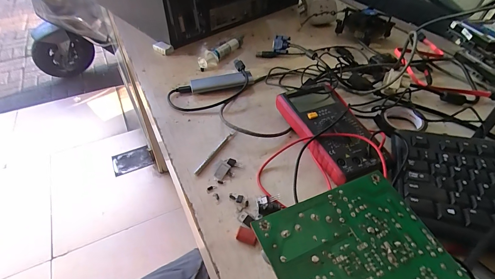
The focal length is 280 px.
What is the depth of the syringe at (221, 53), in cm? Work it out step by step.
Edges: (197, 62), (242, 43)
Actual size: about 9.5 cm
Size in pixels = sqrt((242 - 197)^2 + (62 - 43)^2) = 49 px
Depth = focal length * actual size / size in pixels = 280 * 9.5 / 49 = 54.3 cm
